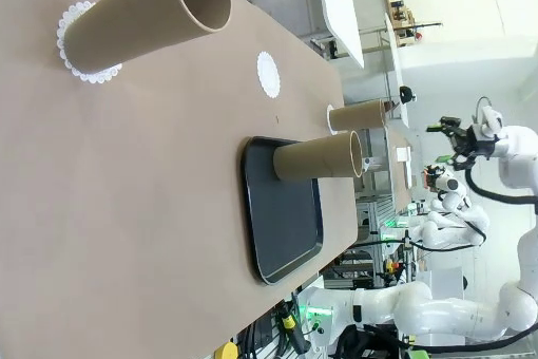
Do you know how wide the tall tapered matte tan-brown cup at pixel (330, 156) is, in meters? Roughly 0.068m.
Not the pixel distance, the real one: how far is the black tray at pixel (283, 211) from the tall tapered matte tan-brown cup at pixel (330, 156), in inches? They're about 6.1in apart.
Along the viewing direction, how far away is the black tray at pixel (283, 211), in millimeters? 756mm from the camera.
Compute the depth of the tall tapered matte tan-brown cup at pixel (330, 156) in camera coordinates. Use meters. 0.672m from the camera.
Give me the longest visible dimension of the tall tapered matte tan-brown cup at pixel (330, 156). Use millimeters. I make the tall tapered matte tan-brown cup at pixel (330, 156) about 168mm.
